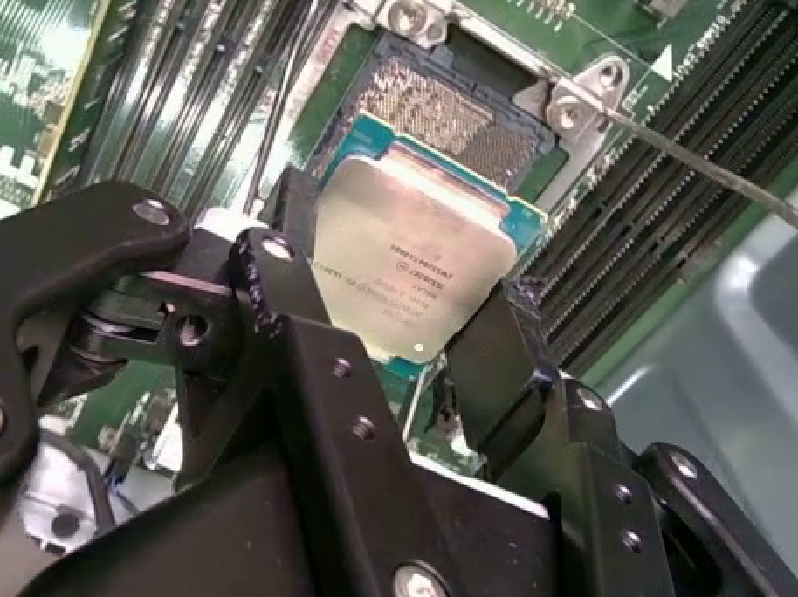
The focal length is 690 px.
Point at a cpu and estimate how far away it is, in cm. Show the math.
Pixel: (409, 271)
Opposite edges: (318, 201), (485, 300)
Size in pixels = √((485 − 318)² + (300 − 201)²) = 194 px
Physical size ≈ 4.2 cm
Distance = focal length × physical size ÷ size in pixels = 690 × 4.2 ÷ 194 = 14.9 cm
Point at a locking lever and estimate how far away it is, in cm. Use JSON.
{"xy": [739, 187], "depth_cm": 12.5}
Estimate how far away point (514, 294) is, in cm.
14.8
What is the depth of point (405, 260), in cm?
14.6
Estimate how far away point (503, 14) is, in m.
0.161
